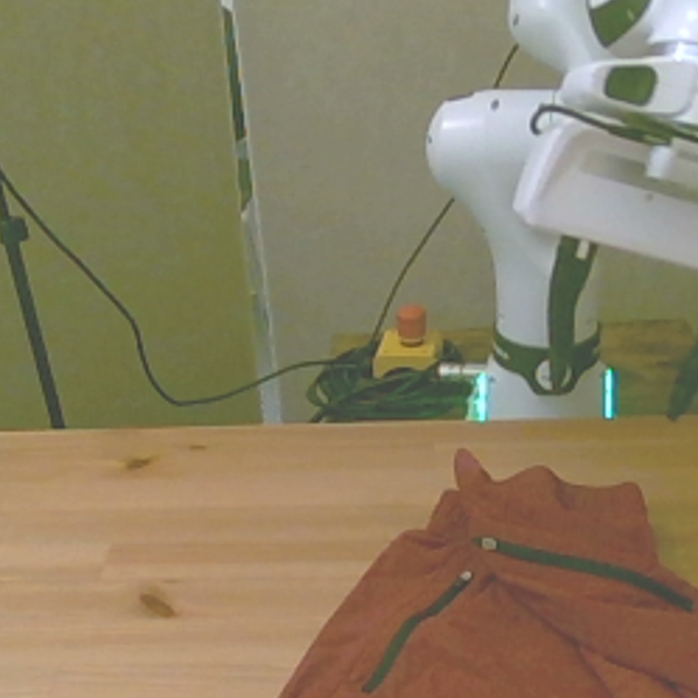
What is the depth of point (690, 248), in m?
0.70
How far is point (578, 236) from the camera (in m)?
0.70
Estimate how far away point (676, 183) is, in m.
0.69
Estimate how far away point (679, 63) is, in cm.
66.4
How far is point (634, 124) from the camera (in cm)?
66.8
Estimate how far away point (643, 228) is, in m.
0.69
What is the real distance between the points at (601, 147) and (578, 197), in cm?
3.3
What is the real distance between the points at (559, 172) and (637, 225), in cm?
6.2
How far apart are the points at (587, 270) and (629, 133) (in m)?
0.09
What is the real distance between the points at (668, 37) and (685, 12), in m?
0.02
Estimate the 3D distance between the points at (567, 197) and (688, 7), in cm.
13.3
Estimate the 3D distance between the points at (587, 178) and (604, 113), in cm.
3.9
